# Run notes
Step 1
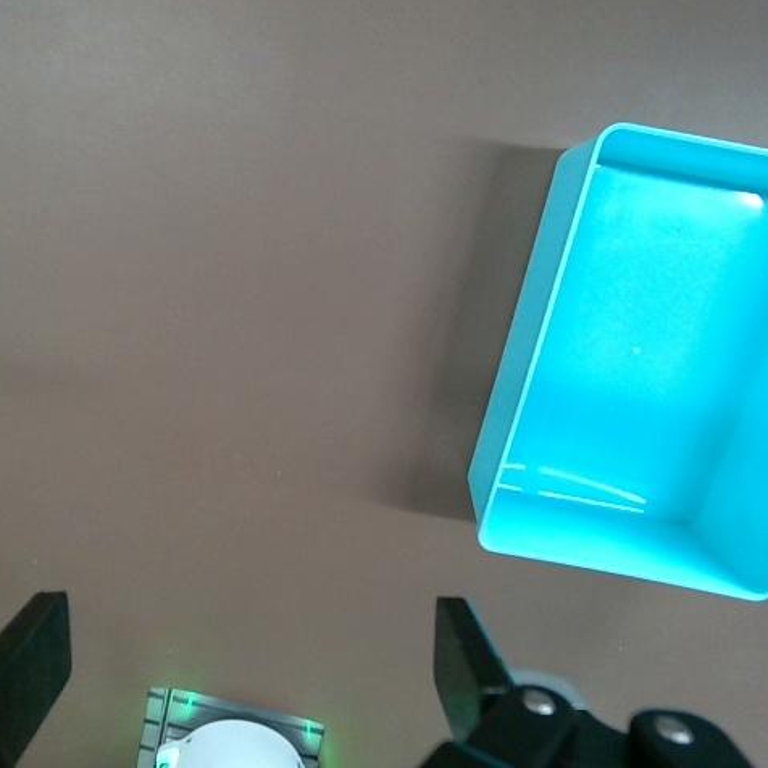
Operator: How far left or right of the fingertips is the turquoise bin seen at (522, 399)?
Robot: 178 mm right
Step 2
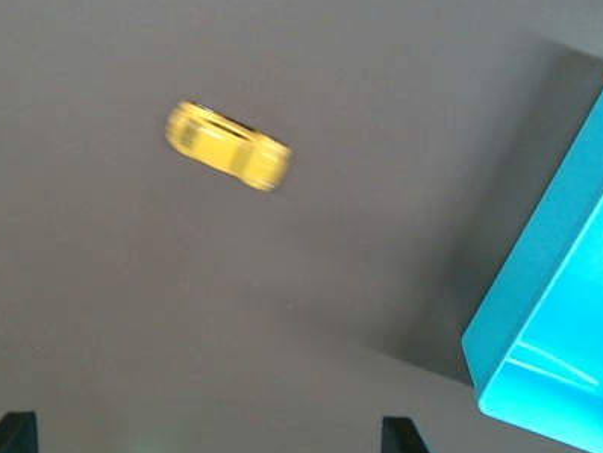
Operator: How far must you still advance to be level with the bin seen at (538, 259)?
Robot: 341 mm
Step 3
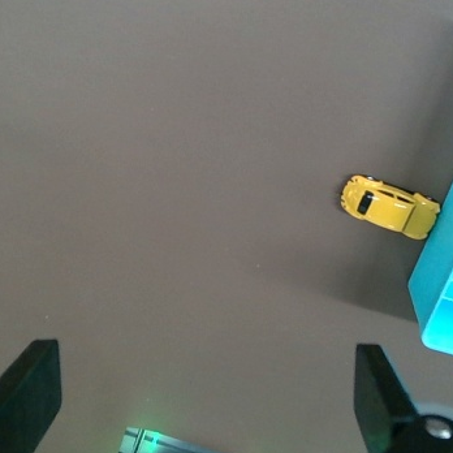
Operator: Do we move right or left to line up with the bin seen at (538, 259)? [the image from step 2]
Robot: Right
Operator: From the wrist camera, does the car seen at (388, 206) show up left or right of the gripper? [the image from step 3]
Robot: Right
